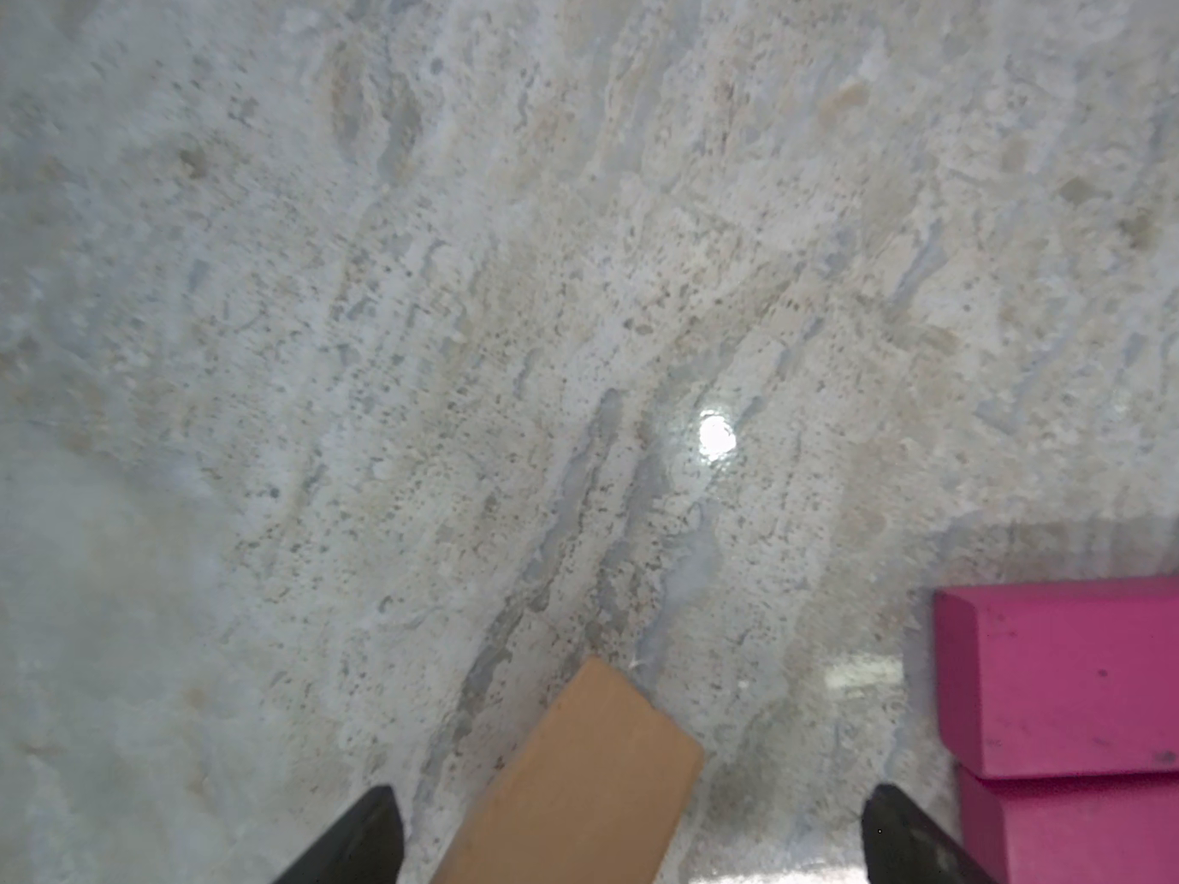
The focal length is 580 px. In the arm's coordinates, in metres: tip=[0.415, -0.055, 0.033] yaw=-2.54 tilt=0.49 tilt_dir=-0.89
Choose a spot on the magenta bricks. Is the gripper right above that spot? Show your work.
Magenta bricks: at (1141, 669)
Going straight down, the gripper lands at: (640, 755)
Error right in the image: about 0.085 m
Error up in the image: about 0.020 m
Image right, in the arm's axes = (cos(yaw), sin(yaw)) = (cos(-2.54), sin(-2.54)) = (-0.824, -0.566)
Image up, in the arm's axes = (-sin(yaw), cos(yaw)) = (0.566, -0.824)
Move = error right * image right + error up * image up = 0.085 * (-0.824, -0.566) + 0.020 * (0.566, -0.824) = (-0.059, -0.065) m
Target = tip + move = (0.415, -0.055) + (-0.059, -0.065) = (0.356, -0.120) m
Distance to move = sqrt((-0.059)^2 + (-0.065)^2) = 0.088 m
Lined up (within 0.02 m)? 0.088 >= 0.02, so no
